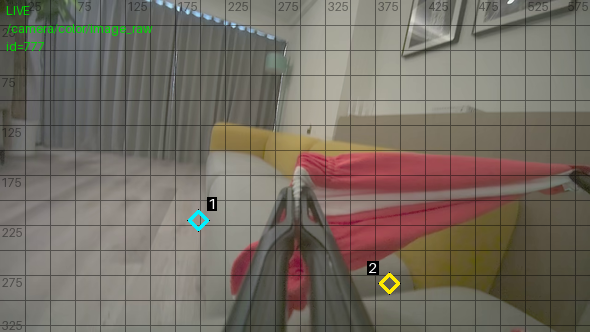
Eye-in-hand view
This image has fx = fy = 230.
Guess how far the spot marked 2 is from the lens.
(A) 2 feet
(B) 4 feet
(A)
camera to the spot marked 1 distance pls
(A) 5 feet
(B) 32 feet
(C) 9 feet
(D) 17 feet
(A)
